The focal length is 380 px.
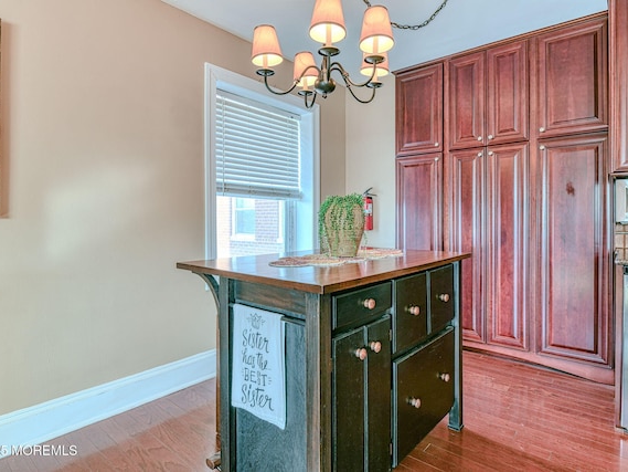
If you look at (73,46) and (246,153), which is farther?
(246,153)

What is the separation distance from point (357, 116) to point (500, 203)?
1734 mm

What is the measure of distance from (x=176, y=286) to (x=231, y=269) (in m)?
1.30

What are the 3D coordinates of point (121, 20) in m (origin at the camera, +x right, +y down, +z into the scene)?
(-1.16, -1.30, 2.31)

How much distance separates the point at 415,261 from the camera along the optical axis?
1.76m

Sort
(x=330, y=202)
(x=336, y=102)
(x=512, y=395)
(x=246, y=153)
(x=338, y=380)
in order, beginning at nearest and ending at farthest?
(x=338, y=380) < (x=330, y=202) < (x=512, y=395) < (x=246, y=153) < (x=336, y=102)

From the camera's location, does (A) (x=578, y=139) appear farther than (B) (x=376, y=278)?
Yes

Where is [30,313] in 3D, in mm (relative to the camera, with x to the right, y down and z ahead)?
(-1473, 402, 2000)

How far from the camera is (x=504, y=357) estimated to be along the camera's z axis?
305 centimetres

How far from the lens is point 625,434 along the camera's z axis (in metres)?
2.00

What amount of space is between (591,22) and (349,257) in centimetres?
248

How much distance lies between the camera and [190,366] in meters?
2.69

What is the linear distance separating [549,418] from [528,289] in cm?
100

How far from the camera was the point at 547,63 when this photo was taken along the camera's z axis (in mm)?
2785

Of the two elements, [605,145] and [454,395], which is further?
[605,145]

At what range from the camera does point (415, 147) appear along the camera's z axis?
3.49 meters

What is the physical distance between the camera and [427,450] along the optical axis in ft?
6.23

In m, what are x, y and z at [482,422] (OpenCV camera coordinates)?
(0.96, 1.06, 2.14)

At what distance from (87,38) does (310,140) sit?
1.95m

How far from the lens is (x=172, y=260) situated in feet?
8.51

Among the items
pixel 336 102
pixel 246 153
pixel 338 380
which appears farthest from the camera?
pixel 336 102

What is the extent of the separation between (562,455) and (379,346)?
123 centimetres

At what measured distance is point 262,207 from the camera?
3449 millimetres
